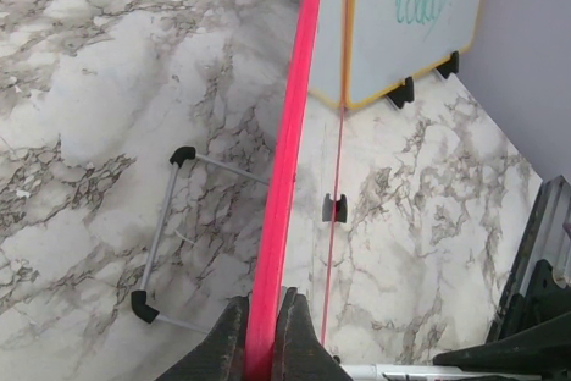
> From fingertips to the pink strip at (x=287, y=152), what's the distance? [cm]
4.4 cm
